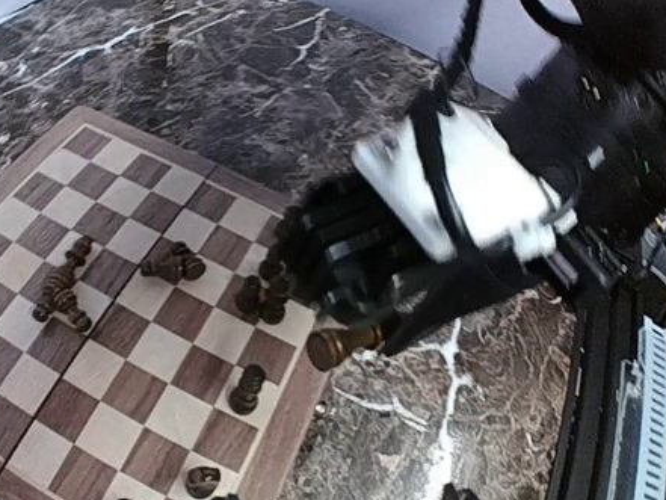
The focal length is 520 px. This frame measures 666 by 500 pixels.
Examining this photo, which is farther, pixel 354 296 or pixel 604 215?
pixel 604 215

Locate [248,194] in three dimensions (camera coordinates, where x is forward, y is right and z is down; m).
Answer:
(0.394, -0.065, -0.043)

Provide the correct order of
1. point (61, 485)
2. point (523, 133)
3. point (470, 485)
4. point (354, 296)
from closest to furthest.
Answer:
1. point (354, 296)
2. point (523, 133)
3. point (61, 485)
4. point (470, 485)

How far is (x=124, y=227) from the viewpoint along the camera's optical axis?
13.58 inches

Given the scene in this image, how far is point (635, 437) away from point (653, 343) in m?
0.118

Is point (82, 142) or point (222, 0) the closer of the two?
point (82, 142)

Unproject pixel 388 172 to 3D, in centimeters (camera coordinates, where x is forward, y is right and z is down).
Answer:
(12.9, 1.4, -1.9)

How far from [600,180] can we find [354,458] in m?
0.236

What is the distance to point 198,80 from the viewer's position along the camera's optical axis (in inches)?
19.77

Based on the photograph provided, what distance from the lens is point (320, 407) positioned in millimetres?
334

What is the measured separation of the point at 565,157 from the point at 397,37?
61.7 cm

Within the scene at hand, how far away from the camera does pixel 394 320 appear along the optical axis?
0.725 ft

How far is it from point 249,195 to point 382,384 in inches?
6.78

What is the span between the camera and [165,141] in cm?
40.3

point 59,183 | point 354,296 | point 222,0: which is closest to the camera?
point 354,296

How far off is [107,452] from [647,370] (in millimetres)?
461

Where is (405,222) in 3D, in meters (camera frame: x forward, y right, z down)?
(0.127, 0.018, -0.007)

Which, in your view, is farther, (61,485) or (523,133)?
(61,485)

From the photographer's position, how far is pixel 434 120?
13.4cm

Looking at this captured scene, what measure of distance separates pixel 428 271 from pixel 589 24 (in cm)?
7.5

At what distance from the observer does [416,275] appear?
12.2cm

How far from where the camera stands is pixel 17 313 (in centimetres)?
28.4

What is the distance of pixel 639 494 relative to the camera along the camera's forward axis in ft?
1.134
